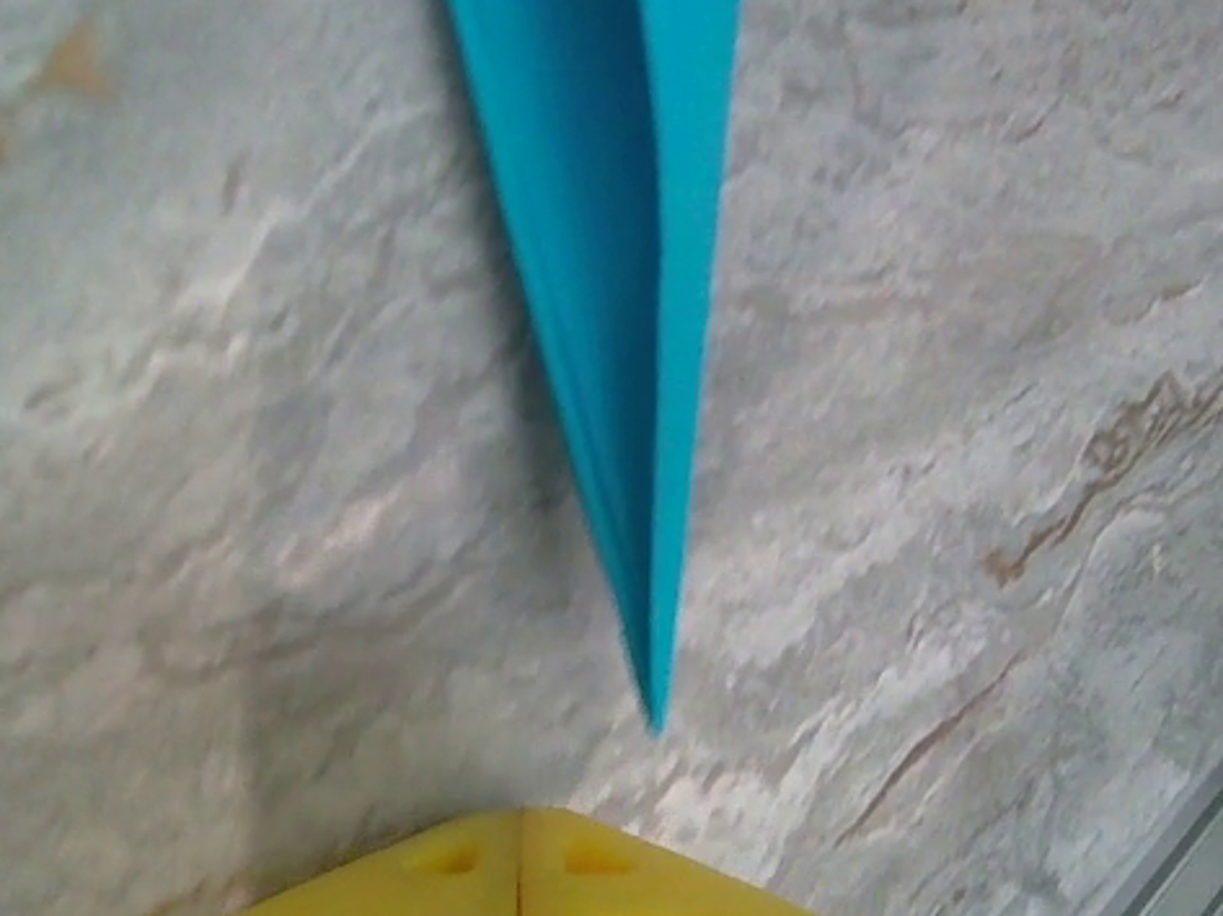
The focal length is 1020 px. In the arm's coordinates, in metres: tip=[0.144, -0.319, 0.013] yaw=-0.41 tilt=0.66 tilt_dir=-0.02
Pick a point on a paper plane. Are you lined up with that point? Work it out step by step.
Paper plane: pixel (627, 252)
Where the gripper would land, going straight down: (499, 858)
Error right in the image ≈ 0.005 m
Error up in the image ≈ 0.054 m
Image right, in the arm's axes = (cos(yaw), sin(yaw)) = (cos(-0.41), sin(-0.41)) = (0.917, -0.399)
Image up, in the arm's axes = (-sin(yaw), cos(yaw)) = (0.399, 0.917)
Move = error right · image right + error up · image up = 0.005 · (0.917, -0.399) + 0.054 · (0.399, 0.917) = (0.026, 0.048) m
Goal = tip + move = (0.144, -0.319) + (0.026, 0.048) = (0.170, -0.271) m
Distance to move = √(0.026² + 0.048²) = 0.055 m
Lined up (within 0.02 m)? 0.055 ≥ 0.02, so no
